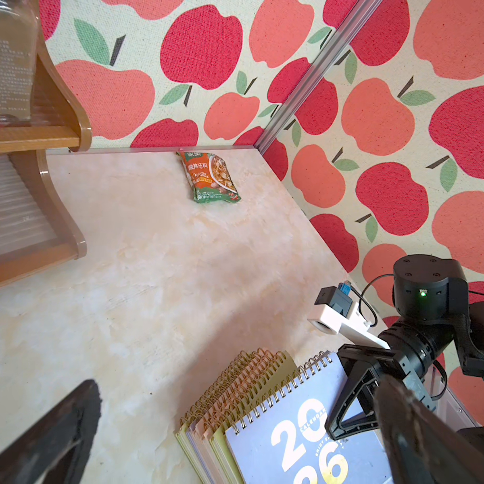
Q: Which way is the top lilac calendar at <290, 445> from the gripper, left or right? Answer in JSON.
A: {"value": "right"}
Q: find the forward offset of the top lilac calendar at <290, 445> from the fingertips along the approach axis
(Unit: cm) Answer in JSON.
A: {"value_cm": 9.1}
